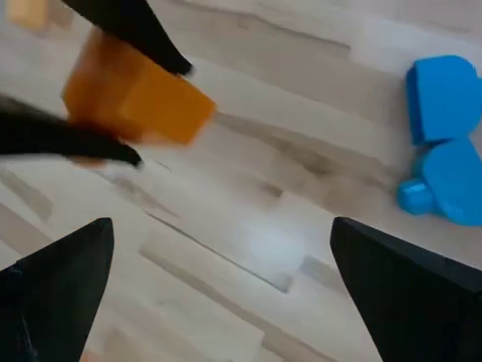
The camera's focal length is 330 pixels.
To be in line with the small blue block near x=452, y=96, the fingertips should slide 18.0 cm to the right.
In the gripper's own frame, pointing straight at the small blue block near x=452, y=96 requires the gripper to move up.
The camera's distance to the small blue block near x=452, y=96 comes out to 24.4 cm.
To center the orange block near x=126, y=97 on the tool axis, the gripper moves 3.3 cm to the left and 4.4 cm up.
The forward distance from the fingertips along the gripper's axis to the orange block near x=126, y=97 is 0.8 cm.
